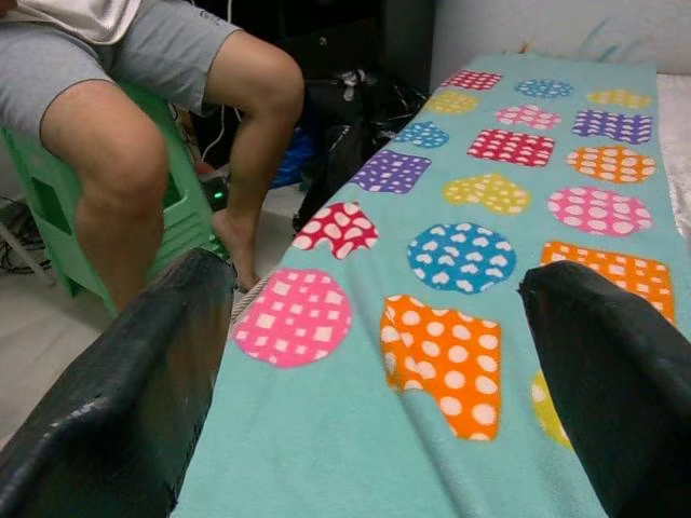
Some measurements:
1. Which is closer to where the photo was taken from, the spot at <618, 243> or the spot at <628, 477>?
the spot at <628, 477>
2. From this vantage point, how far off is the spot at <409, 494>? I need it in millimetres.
316 mm
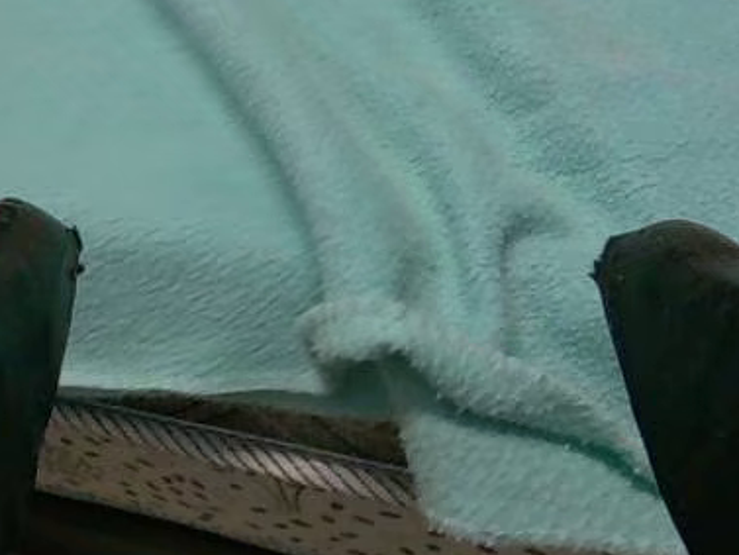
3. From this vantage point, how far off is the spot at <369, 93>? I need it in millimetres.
230 mm
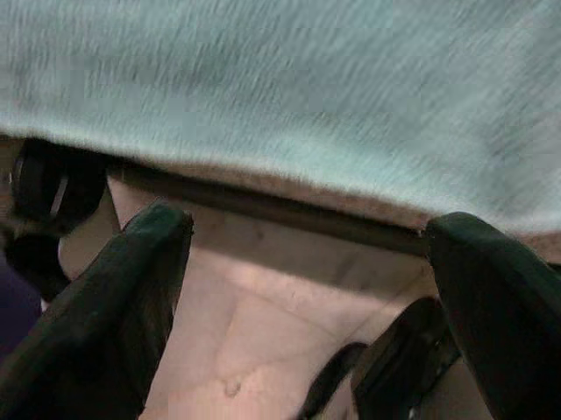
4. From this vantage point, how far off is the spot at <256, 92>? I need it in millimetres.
110 mm
